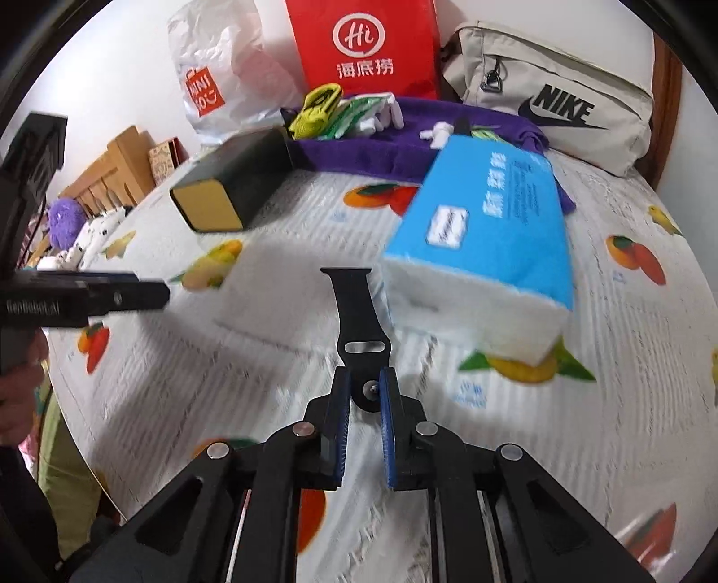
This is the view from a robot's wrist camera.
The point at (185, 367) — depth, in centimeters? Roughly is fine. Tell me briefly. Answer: The estimated depth of the point at (185, 367) from the camera is 16 cm.
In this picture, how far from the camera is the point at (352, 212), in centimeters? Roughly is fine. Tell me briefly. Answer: The point at (352, 212) appears at a camera distance of 23 cm.
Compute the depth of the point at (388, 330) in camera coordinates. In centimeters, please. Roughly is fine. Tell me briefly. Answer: The depth of the point at (388, 330) is 16 cm.
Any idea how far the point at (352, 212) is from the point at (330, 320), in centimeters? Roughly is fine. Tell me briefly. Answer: Straight-line distance, the point at (352, 212) to the point at (330, 320): 11 cm.
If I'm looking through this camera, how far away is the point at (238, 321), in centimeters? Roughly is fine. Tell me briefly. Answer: In this image, the depth of the point at (238, 321) is roughly 17 cm.
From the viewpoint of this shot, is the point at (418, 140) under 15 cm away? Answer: no
